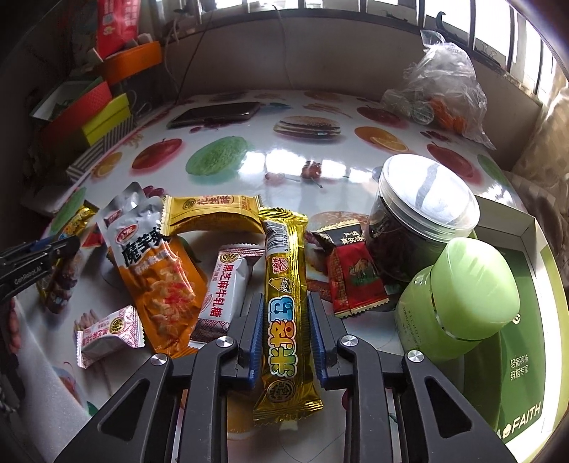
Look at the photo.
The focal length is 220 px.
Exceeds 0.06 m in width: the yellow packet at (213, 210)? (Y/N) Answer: N.
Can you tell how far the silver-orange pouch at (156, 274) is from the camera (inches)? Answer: 4.9 in.
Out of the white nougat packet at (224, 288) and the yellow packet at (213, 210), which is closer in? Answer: The white nougat packet.
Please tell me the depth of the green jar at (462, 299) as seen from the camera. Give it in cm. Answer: 6.1 cm.
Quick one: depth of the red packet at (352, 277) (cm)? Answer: 12.9 cm.
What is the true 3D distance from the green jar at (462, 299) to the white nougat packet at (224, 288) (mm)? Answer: 116 mm.
